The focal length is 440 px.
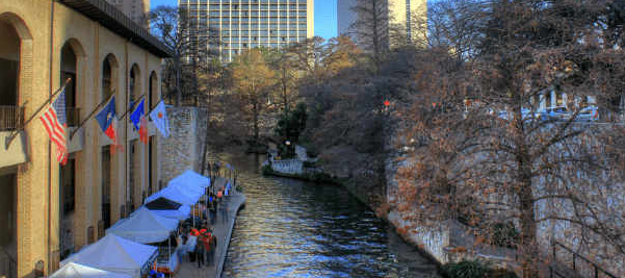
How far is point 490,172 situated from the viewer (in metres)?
10.6

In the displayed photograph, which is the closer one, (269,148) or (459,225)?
(459,225)

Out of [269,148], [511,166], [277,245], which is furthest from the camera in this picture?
[269,148]

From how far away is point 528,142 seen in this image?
10902 millimetres

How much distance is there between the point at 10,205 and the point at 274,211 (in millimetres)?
14888

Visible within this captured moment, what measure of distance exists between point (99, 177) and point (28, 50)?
19.7 feet

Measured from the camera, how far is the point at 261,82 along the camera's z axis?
63784 millimetres

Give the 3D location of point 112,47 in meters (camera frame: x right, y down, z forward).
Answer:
(-8.05, -3.68, 17.80)

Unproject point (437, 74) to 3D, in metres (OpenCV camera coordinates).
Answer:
(3.31, -1.71, 11.80)

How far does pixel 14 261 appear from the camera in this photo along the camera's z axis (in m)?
12.5

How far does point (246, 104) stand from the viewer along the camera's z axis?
63.1 meters

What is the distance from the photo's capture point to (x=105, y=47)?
16861 mm

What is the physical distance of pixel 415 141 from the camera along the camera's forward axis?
14.3 meters

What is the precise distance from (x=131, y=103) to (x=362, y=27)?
21947 millimetres

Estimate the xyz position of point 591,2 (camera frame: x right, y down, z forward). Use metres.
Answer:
(6.68, -3.26, 10.71)

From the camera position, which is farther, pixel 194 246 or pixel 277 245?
pixel 277 245

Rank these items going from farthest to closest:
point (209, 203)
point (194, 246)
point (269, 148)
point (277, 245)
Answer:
1. point (269, 148)
2. point (209, 203)
3. point (277, 245)
4. point (194, 246)

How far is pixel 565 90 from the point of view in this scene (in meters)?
10.2

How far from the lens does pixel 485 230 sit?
10209mm

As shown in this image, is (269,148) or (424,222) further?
(269,148)

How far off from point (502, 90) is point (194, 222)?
1513 cm

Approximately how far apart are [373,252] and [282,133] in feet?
118

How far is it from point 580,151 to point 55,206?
13992mm
